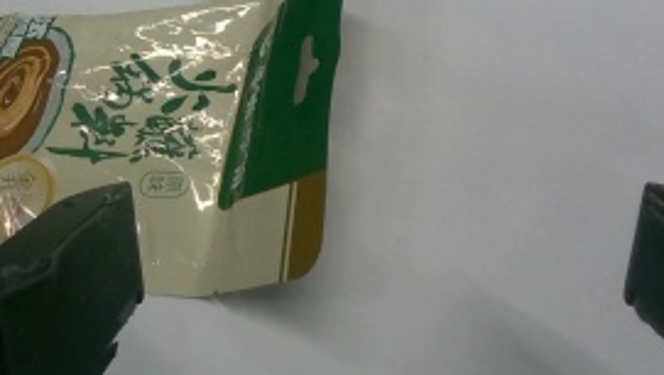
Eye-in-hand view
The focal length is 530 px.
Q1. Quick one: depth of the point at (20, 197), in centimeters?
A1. 17.8

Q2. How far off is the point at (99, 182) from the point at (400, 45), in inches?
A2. 4.5

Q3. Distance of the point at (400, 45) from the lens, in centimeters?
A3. 19.5

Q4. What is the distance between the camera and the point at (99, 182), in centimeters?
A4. 17.6

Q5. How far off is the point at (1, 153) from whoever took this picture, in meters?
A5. 0.185

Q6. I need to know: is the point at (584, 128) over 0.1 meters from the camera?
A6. yes

